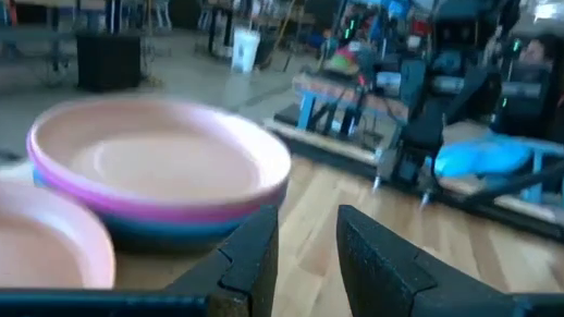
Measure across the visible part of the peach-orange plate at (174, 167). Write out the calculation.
Real size ≈ 16.3 cm
Edge pixels: (33, 163), (286, 181)
Size in the image = √((286 - 33)² + (181 - 163)²) = 254 px
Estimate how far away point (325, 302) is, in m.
0.434
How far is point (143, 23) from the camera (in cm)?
458.8
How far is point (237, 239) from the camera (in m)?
0.078
